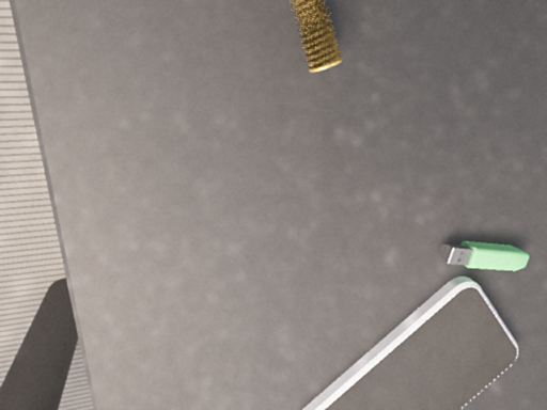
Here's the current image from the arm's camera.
Report the point-to-point distance between the plug @ <484, 255> and the spot at <119, 57>. In m, please. Format: JSON
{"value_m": 0.173}

Report the point-to-point distance between the spot at <240, 273> and the spot at <511, 254>. In m, please. Format: JSON
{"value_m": 0.130}

Report the point-to-point distance between the spot at <140, 332> and the spot at <358, 65>. In m, please. Format: JSON
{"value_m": 0.135}

Report the point-to-point distance between the spot at <459, 126> and the spot at <297, 222>. In m, please. Format: JSON
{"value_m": 0.081}

Distance of the spot at <297, 222> from camera < 0.2 meters? Format: JSON
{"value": true}

Distance of the spot at <358, 65> from the lens (m)? Format: JSON
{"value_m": 0.145}

